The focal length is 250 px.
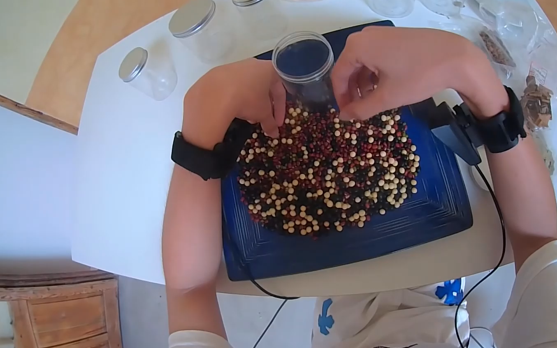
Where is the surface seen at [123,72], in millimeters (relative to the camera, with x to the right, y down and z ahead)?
(-262, -167, 342)

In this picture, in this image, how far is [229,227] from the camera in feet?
1.051

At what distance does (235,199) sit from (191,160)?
117mm

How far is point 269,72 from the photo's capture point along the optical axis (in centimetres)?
25.4

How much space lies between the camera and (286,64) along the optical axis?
0.282 metres

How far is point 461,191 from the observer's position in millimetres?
240

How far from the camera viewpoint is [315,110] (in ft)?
1.037

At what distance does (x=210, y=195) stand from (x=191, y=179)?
2.6 centimetres

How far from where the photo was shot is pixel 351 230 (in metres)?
0.284

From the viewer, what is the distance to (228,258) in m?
0.310

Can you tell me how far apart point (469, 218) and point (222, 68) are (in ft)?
1.044

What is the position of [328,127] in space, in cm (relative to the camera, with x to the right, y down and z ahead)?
(6.2, -5.7, 30.6)

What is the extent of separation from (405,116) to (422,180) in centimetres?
8.3

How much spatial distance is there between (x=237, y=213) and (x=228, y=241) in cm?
3.9

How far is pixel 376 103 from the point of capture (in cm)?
19.2

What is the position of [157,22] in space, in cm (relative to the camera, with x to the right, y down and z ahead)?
(-31.8, -39.1, 51.7)

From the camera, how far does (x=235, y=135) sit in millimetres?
267

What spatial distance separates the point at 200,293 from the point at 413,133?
1.072ft
